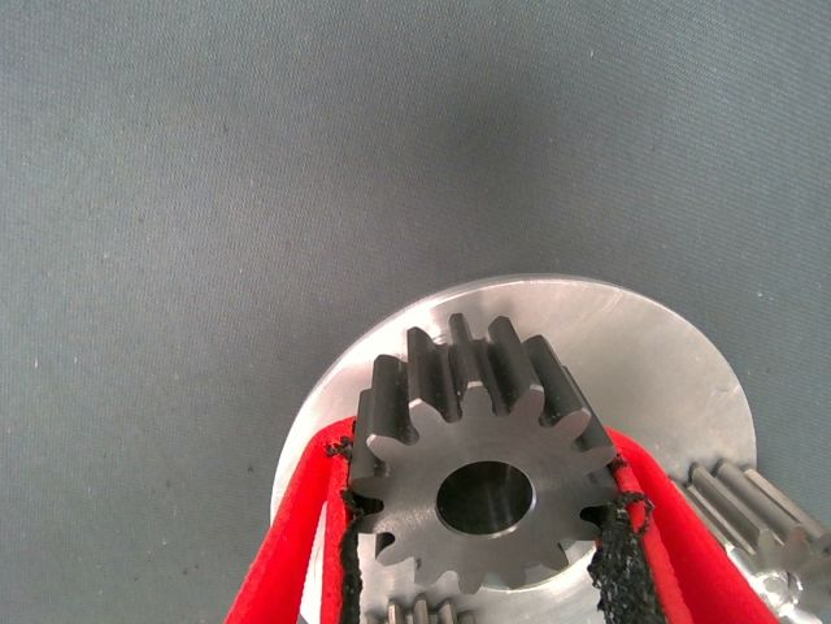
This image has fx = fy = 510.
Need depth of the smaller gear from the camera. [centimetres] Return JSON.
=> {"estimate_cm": 7.6}
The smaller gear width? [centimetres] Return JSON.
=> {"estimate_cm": 3.8}
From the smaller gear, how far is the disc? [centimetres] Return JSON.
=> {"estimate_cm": 7.2}
